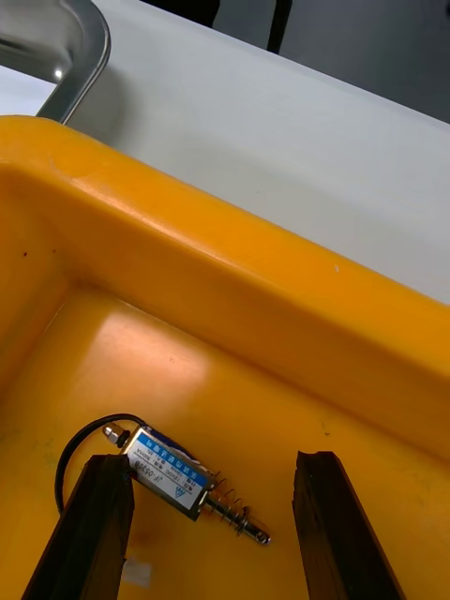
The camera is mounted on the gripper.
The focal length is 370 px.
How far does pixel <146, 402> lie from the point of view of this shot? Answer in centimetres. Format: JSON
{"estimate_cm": 13.2}

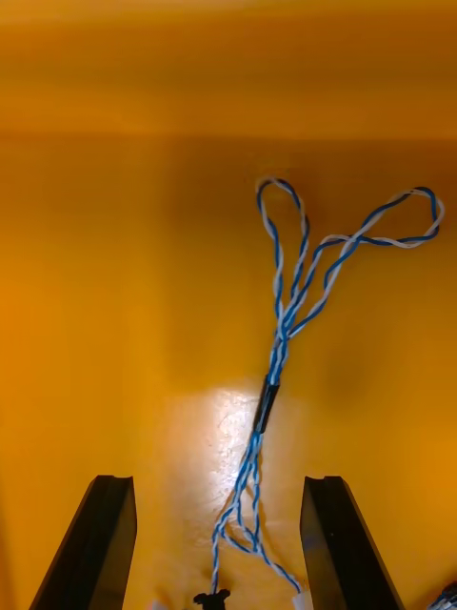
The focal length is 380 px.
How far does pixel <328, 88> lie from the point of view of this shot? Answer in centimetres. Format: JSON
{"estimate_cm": 10.5}

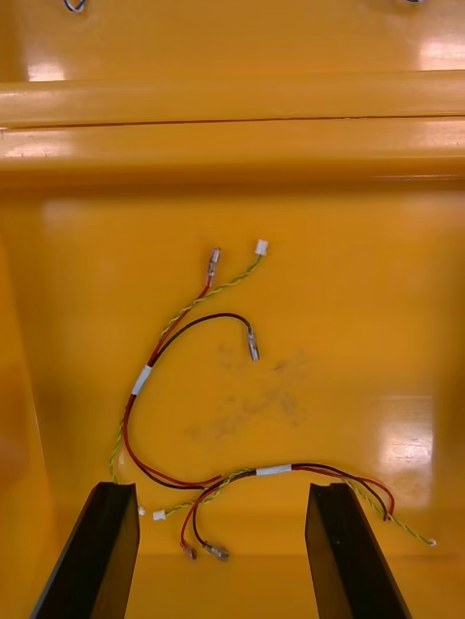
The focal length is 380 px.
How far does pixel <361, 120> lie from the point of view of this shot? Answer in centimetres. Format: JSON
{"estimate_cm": 14.2}

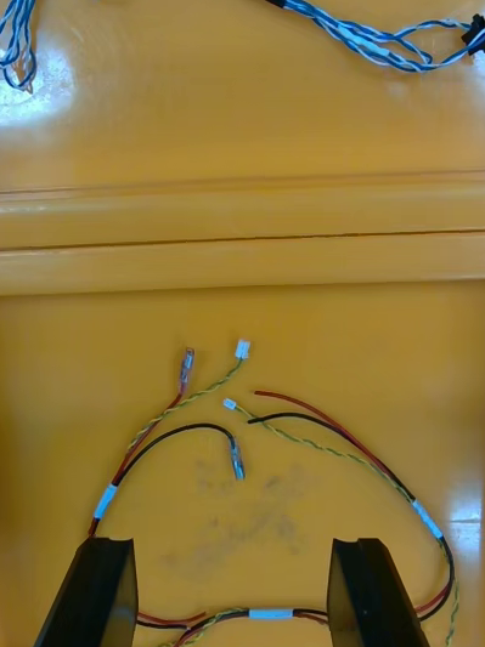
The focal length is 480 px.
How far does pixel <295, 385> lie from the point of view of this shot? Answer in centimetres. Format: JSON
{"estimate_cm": 23.2}

